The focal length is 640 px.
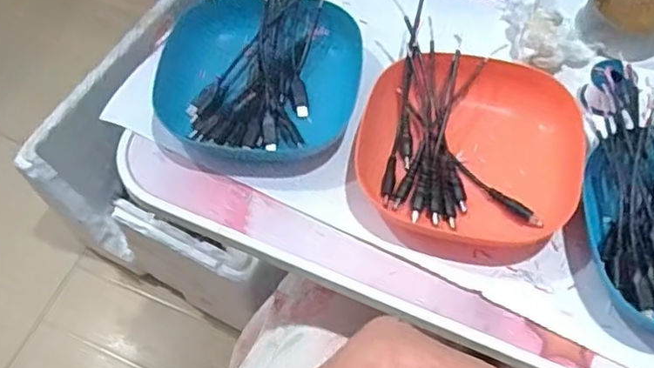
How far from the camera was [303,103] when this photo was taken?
0.458 metres

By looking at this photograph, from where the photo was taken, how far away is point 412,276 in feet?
1.296

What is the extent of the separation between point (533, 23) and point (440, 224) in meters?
0.169

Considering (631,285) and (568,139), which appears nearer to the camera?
(631,285)

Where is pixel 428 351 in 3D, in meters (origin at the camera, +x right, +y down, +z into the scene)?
(0.029, 0.049, 0.185)

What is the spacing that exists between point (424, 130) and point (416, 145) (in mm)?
12

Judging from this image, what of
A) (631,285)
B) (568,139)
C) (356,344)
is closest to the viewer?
(356,344)

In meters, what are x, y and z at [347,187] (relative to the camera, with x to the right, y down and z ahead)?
(0.014, 0.003, 0.427)

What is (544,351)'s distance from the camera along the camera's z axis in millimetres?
370

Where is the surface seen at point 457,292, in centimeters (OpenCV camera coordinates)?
(7.9, 6.6, 38.8)

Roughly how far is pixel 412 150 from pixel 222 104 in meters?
0.136

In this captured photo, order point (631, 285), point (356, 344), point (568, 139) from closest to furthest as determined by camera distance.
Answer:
point (356, 344)
point (631, 285)
point (568, 139)

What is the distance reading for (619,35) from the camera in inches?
19.13

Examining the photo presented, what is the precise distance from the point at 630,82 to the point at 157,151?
31.6 cm

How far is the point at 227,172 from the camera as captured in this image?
1.429 feet

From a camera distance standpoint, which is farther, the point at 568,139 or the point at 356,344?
the point at 568,139

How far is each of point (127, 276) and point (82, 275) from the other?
0.214ft

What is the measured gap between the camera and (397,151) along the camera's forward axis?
435 millimetres

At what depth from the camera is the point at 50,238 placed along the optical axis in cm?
102.4

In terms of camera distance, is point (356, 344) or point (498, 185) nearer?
point (356, 344)

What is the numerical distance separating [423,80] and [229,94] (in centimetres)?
13.6

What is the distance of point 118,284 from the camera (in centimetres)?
94.6

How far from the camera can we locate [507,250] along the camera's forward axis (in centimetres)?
40.1
